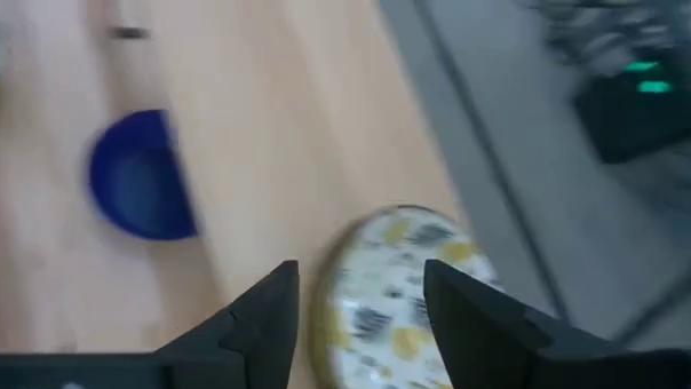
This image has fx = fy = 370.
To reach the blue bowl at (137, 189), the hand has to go left.
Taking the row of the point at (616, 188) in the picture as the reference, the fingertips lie below it.
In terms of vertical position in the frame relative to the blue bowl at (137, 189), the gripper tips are further down.
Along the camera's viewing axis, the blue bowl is 335 mm out.
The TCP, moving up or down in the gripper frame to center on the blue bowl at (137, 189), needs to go 46 mm down.
